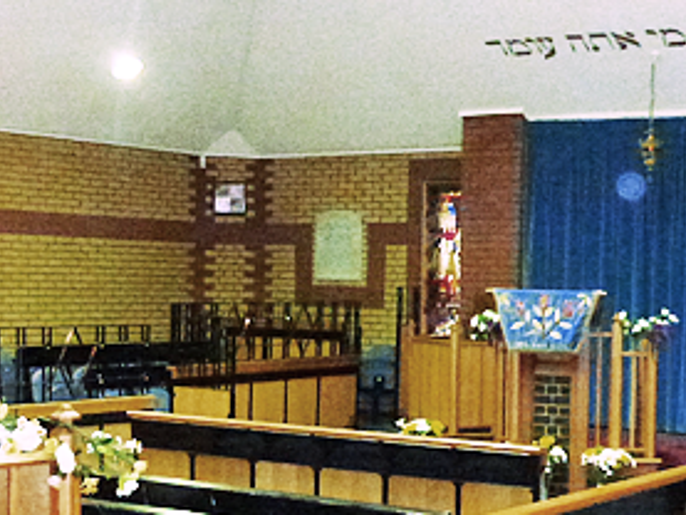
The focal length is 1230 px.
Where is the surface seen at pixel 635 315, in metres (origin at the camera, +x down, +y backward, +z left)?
(0.44, -9.14, -2.21)

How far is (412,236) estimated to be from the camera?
10834 mm

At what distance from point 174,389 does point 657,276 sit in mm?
3638

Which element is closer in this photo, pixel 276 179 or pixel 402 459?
pixel 402 459

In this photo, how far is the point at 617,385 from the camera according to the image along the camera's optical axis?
24.0 feet

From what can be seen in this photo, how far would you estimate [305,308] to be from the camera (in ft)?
36.1

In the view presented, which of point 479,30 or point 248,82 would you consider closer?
point 479,30

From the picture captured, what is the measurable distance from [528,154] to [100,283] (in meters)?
3.85

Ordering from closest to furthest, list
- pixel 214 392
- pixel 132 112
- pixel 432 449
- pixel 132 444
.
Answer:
pixel 132 444 → pixel 432 449 → pixel 214 392 → pixel 132 112

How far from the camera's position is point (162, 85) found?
9.90 m

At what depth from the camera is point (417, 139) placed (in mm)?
10549

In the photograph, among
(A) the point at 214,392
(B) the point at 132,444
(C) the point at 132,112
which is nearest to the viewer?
(B) the point at 132,444

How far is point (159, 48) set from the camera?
939 cm

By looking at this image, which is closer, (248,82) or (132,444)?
(132,444)

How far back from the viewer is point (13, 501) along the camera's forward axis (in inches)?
142

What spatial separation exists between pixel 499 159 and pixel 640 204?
118 centimetres

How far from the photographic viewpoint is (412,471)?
5.41 meters

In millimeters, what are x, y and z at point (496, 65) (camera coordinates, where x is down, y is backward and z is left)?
(-1412, -8972, -1133)

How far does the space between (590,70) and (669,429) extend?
276cm

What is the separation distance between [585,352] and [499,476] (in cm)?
226

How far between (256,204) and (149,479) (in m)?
7.00

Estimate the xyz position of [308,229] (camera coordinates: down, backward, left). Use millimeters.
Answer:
(-263, -11447, 308)

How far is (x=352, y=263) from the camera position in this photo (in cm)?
1118
